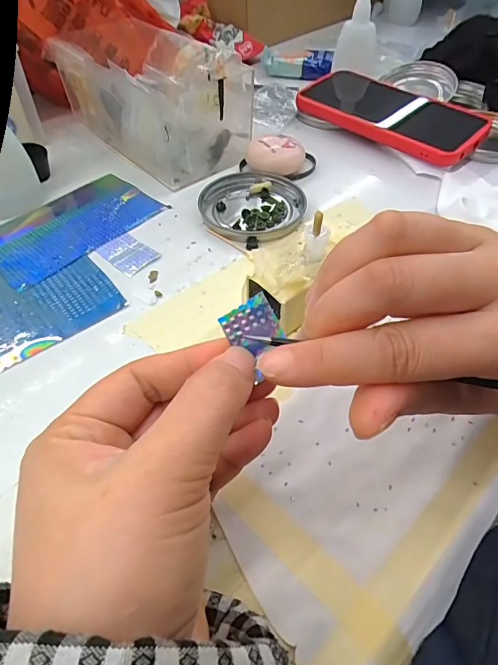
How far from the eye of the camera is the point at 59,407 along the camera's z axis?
0.221 metres

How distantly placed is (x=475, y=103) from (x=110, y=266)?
44.6 cm

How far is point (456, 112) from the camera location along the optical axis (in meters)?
0.387

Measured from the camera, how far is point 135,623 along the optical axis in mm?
97

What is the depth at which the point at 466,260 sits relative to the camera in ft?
0.441

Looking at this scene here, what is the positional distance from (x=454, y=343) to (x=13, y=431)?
202mm

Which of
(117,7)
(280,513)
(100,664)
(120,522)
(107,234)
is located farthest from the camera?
(117,7)

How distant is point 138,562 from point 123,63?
0.472 m

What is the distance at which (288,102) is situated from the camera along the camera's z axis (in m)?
0.427

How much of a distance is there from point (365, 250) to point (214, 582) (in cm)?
13.8

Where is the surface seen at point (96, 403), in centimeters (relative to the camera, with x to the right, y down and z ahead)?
(-5.3, 2.5, 14.8)

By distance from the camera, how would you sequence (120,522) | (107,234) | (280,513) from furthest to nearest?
(107,234) > (280,513) > (120,522)

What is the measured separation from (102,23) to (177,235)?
0.247m

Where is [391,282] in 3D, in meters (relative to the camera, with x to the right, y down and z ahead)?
(0.043, -0.015, 0.129)

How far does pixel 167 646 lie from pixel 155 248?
24.9 cm

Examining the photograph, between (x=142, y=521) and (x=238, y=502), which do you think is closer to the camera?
(x=142, y=521)

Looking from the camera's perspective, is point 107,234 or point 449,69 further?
point 449,69

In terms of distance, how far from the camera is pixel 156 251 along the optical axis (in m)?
0.296

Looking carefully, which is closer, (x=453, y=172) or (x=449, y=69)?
(x=453, y=172)

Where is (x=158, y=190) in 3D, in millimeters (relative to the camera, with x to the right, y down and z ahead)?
(-73, -115, 346)

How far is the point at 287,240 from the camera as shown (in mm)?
305

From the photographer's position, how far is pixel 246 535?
0.178 meters

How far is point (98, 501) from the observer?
0.110 meters
